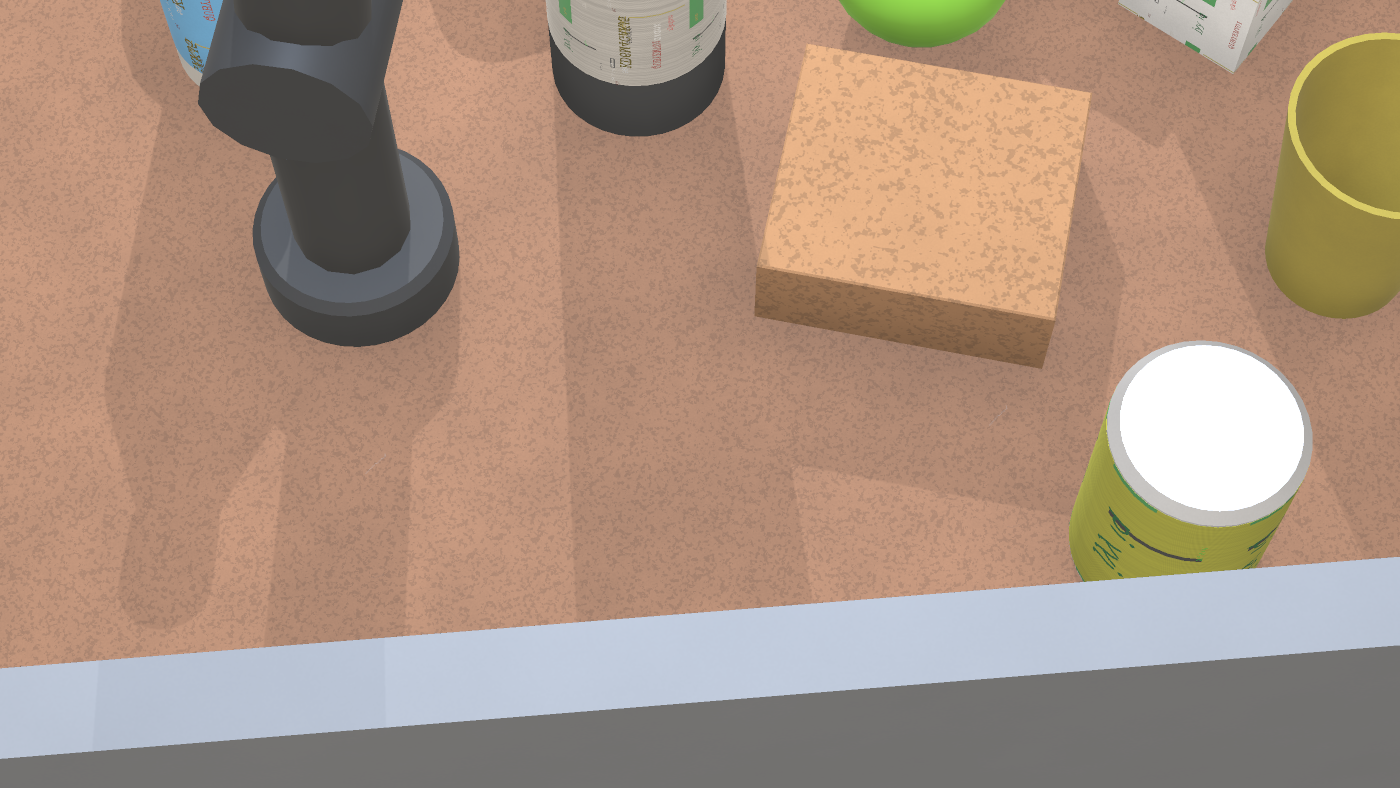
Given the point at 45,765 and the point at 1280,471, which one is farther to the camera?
the point at 1280,471

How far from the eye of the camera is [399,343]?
102.6 cm

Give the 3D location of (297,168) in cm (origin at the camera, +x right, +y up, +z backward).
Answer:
(-15.1, 8.5, -93.0)

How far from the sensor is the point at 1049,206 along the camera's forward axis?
1.004 meters

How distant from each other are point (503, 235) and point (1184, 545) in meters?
0.325

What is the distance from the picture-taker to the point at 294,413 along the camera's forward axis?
1012 mm

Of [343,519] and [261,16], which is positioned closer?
[261,16]

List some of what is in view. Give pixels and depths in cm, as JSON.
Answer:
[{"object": "box", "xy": [923, 206], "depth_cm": 100.4}]

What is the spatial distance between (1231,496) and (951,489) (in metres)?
0.149

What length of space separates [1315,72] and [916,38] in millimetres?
174

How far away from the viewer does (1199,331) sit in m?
1.029

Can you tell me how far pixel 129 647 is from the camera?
0.967 metres

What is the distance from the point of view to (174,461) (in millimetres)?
1002

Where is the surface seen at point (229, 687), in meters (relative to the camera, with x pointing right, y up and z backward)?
(-0.099, -0.062, -0.521)

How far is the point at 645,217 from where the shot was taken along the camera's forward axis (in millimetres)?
1053

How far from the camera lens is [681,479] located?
3.278ft

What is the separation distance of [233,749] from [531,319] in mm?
521

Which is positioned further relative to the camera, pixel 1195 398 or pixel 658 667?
pixel 1195 398
